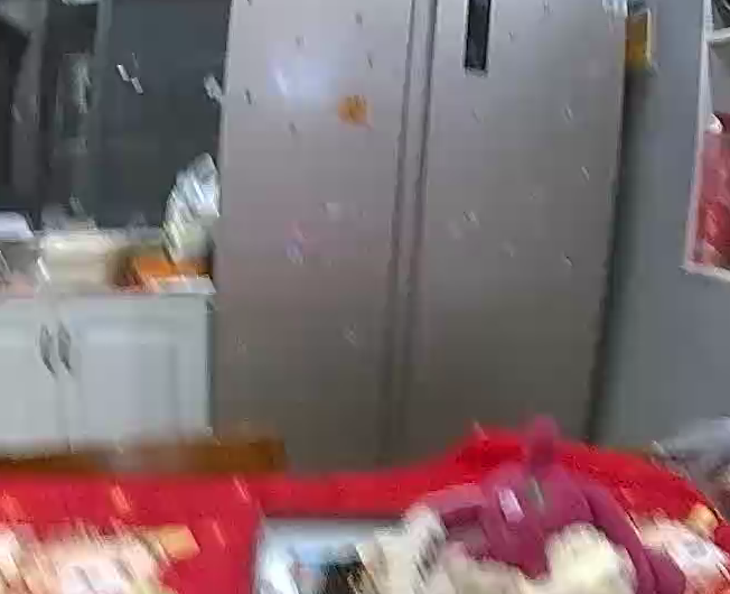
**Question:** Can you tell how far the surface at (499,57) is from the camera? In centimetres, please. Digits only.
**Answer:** 146.8

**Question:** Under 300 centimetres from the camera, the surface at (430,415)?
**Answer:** yes

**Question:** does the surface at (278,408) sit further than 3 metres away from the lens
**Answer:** no

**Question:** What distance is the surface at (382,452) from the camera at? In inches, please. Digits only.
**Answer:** 62.4

